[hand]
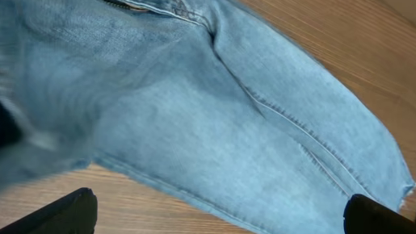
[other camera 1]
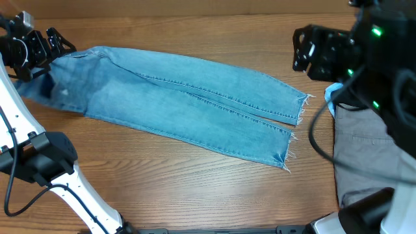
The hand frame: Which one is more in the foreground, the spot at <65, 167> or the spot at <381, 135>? spot at <65, 167>
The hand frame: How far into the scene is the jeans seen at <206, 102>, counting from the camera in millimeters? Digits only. 363
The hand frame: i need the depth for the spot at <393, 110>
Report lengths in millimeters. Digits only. 550
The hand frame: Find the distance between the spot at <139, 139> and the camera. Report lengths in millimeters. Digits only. 333
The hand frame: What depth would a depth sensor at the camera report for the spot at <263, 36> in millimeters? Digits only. 368
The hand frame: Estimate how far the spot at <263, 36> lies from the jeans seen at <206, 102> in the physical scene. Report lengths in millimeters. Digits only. 125
